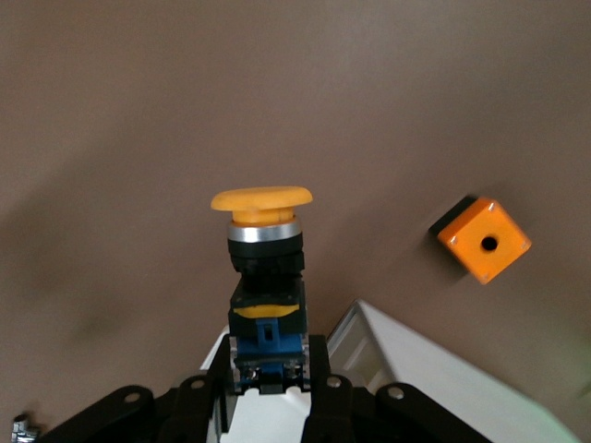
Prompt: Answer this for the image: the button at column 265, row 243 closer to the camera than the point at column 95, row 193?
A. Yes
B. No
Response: A

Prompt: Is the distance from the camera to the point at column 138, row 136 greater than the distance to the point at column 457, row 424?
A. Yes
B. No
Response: A

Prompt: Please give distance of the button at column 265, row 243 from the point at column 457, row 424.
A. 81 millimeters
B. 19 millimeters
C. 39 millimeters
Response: A

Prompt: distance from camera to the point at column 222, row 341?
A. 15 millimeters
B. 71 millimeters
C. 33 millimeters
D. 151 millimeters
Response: D

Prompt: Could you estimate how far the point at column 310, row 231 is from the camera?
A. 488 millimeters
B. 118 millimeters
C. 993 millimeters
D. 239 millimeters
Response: A

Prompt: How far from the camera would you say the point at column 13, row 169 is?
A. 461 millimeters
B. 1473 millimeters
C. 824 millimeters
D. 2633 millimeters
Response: A

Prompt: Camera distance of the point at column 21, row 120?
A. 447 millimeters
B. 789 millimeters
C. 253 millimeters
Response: A

